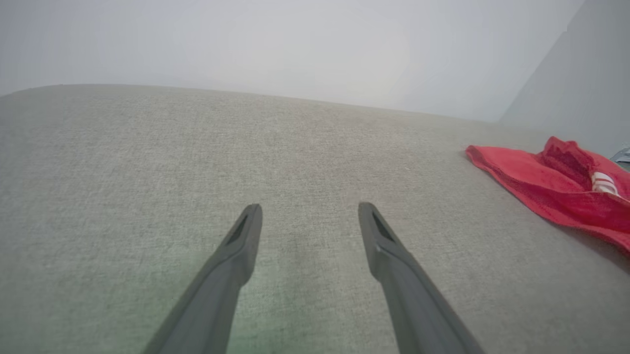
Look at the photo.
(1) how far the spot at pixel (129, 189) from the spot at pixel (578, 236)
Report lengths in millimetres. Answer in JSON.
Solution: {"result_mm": 350}
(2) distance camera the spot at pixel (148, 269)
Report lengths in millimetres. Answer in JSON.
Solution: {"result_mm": 124}
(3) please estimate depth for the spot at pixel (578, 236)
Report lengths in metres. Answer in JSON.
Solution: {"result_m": 0.192}
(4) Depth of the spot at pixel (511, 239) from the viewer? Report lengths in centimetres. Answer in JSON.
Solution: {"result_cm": 17.7}
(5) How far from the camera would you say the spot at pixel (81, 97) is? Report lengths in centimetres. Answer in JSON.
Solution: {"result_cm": 22.9}
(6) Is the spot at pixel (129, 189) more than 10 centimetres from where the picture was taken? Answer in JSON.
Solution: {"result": true}
